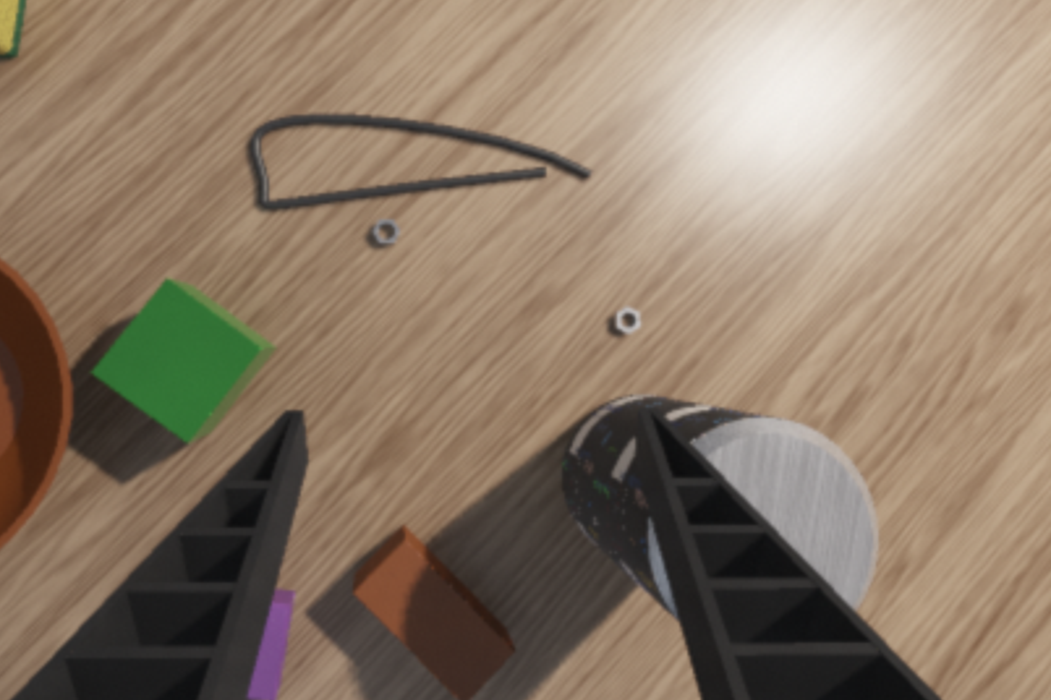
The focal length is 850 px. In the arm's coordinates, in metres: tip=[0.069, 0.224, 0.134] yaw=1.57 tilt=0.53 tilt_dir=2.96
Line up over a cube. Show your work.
Cube: pixel (184, 361)
Spot straight below the gripper: (427, 389)
Offset right in the image ≈ -0.087 m
Offset up in the image ≈ 0.014 m
Image right, in the arm's axes = (cos(yaw), sin(yaw)) = (cos(1.57), sin(1.57)) = (0.001, 1.000)
Image up, in the arm's axes = (-sin(yaw), cos(yaw)) = (-1.000, 0.001)
Move = offset right × image right + offset up × image up = -0.087 × (0.001, 1.000) + 0.014 × (-1.000, 0.001) = (-0.014, -0.087) m
Goal = tip + move = (0.069, 0.224) + (-0.014, -0.087) = (0.055, 0.137) m
Length of the move = √((-0.014)² + (-0.087)²) = 0.088 m
Lined up before the move (within 0.02 m)? 0.088 ≥ 0.02, so no
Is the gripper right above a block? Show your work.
Block: pixel (432, 615)
Spot straight below the gripper: (427, 389)
Offset right in the image ≈ -0.001 m
Offset up in the image ≈ -0.081 m
Image right, in the arm's axes = (cos(yaw), sin(yaw)) = (cos(1.57), sin(1.57)) = (0.001, 1.000)
Image up, in the arm's axes = (-sin(yaw), cos(yaw)) = (-1.000, 0.001)
Move = offset right × image right + offset up × image up = -0.001 × (0.001, 1.000) + (-0.081) × (-1.000, 0.001) = (0.081, -0.001) m
Goal = tip + move = (0.069, 0.224) + (0.081, -0.001) = (0.150, 0.223) m
Length of the move = √(0.081² + (-0.001)²) = 0.081 m
Lined up (within 0.02 m)? 0.081 ≥ 0.02, so no
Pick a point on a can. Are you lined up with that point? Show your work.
Can: pixel (754, 461)
Spot straight below the gripper: (427, 389)
Offset right in the image ≈ 0.082 m
Offset up in the image ≈ -0.014 m
Image right, in the arm's axes = (cos(yaw), sin(yaw)) = (cos(1.57), sin(1.57)) = (0.001, 1.000)
Image up, in the arm's axes = (-sin(yaw), cos(yaw)) = (-1.000, 0.001)
Move = offset right × image right + offset up × image up = 0.082 × (0.001, 1.000) + (-0.014) × (-1.000, 0.001) = (0.014, 0.082) m
Goal = tip + move = (0.069, 0.224) + (0.014, 0.082) = (0.083, 0.306) m
Length of the move = √(0.014² + 0.082²) = 0.083 m
Lined up (within 0.02 m)? 0.083 ≥ 0.02, so no
